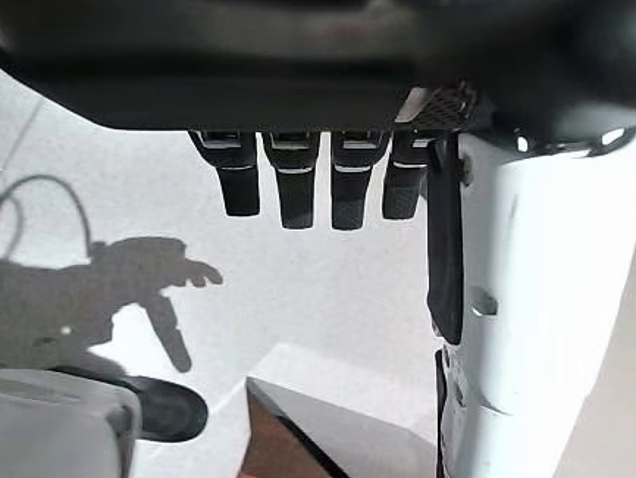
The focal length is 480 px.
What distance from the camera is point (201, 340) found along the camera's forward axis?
1.907 feet

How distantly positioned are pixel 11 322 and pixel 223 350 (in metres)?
0.23

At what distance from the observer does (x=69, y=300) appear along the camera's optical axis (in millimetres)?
530

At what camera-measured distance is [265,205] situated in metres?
0.66

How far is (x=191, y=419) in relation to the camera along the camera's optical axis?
55.5cm

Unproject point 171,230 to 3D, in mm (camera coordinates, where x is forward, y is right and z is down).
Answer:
(595, -180, -10)

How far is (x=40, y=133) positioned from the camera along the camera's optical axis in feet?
1.82

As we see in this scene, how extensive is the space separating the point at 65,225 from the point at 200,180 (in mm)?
166

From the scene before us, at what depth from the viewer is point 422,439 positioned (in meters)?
0.65

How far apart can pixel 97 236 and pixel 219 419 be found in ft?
0.85

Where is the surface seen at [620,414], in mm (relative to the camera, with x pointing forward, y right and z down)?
(865, 565, 327)

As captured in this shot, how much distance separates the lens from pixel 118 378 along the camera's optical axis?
534 mm

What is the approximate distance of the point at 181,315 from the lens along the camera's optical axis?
0.58 meters

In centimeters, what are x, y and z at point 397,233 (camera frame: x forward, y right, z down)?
(74.8, 12.6, -0.8)

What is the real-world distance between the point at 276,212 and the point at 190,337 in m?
0.20

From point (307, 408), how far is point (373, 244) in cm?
28.6

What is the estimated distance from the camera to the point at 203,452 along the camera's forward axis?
553 millimetres

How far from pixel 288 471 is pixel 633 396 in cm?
71.5
